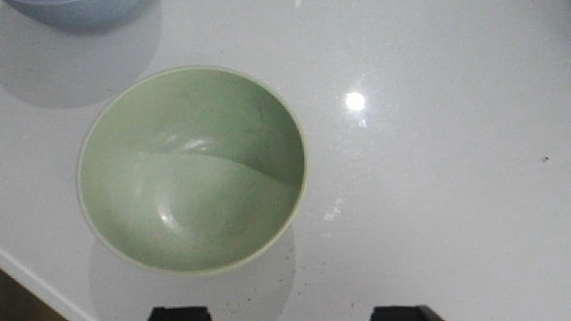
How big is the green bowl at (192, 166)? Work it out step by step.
Actual span ~ 12.8 cm
Edges: (79, 170), (304, 170)
Span in pixels = 304 - 79 = 225 px
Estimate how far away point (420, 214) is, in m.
0.34
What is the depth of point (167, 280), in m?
0.33
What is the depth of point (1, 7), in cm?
41.0
